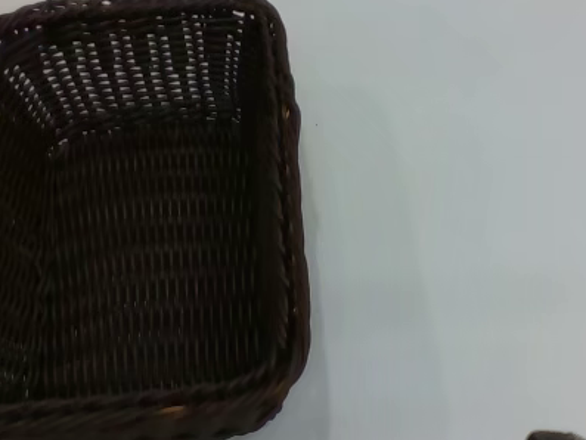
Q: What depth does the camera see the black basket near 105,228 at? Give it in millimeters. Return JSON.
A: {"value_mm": 597}
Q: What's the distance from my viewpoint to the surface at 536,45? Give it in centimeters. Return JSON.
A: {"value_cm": 69}
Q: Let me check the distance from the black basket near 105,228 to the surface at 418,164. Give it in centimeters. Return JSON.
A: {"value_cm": 22}
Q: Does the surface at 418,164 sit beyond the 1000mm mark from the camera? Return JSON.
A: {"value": false}
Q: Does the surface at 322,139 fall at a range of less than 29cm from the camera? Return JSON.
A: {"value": false}
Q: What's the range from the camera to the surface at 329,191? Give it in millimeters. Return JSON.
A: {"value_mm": 614}
